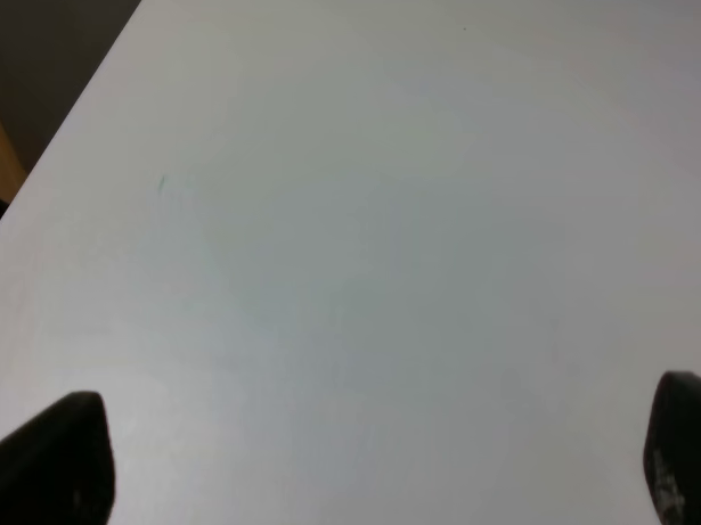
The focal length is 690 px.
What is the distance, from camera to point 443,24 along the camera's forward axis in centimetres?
50.0

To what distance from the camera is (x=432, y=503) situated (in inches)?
11.62

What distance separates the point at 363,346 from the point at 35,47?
0.84 m

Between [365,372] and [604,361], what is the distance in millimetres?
123

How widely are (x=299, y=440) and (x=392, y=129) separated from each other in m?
0.21

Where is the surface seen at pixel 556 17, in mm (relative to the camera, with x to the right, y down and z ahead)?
(154, -183, 522)

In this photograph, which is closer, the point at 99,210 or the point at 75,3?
the point at 99,210

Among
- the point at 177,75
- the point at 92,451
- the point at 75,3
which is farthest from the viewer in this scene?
the point at 75,3

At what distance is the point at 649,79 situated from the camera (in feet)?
1.61

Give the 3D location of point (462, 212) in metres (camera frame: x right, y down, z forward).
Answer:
(0.064, -0.029, 0.395)

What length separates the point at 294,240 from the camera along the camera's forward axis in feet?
1.20

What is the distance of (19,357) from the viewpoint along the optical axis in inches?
11.95

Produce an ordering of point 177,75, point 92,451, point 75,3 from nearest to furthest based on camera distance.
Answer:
point 92,451 → point 177,75 → point 75,3

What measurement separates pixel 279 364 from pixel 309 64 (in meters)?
0.22

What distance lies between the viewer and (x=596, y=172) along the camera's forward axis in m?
0.43

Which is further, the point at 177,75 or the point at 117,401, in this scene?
the point at 177,75

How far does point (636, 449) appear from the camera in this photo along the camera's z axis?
0.32m

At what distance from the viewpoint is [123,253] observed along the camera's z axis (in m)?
0.34

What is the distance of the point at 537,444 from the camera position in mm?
320

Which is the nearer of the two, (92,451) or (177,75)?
(92,451)

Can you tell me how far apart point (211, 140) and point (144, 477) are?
194mm

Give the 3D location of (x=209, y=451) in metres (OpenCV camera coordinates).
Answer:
(-0.060, 0.080, 0.294)
